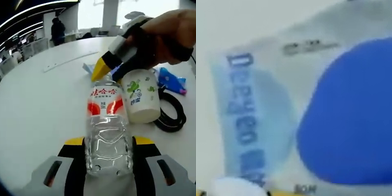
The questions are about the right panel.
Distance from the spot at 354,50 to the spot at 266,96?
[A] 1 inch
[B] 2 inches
[B]
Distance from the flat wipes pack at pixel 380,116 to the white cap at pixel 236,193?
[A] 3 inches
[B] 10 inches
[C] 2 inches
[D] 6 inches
[A]
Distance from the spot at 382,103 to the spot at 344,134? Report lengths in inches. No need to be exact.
1 inch
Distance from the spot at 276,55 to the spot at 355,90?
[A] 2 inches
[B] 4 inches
[A]
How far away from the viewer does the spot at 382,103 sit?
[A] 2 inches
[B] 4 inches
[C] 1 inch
[B]
